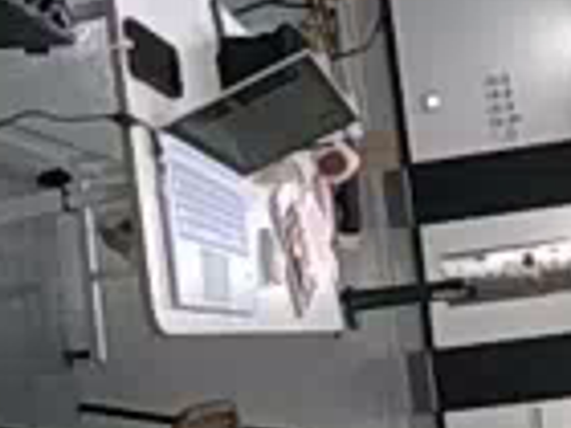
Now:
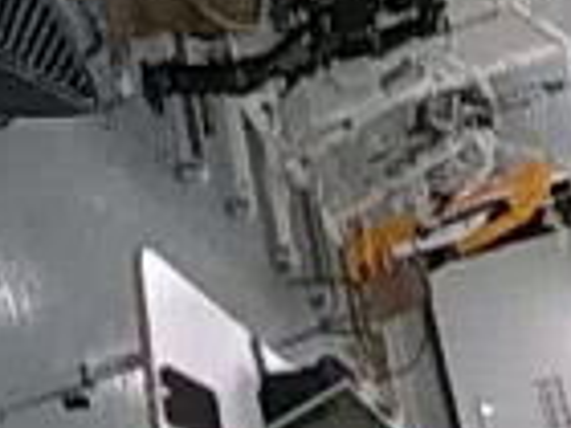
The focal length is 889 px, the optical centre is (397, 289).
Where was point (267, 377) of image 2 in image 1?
[225, 40]
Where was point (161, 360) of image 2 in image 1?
[123, 12]
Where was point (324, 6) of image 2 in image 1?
out of view
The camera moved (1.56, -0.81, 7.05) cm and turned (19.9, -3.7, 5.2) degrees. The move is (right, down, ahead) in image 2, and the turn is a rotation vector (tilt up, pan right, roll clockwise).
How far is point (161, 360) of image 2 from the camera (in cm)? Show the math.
In image 1: (123, 12)
Lens distortion: small
With the camera's turn undone = (123, 12) rotated by (-19.9, 3.7, -5.2) degrees = (186, 353)
Disparity in x = 186 - 161 = 25 px
Pixels from centre = 186 - 397 = -211 px
Depth = (focal length * move right - pixels from centre * move ahead) / disparity = (889 * 1.56 - (-211) * 7.05) / 25 = (1386.84 - (-1487.55)) / 25 = 2874.39 / 25 = 115.0 cm
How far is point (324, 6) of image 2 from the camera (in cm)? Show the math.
In image 1: out of view, so can't triangulate
Depth ≈ 321.9 cm
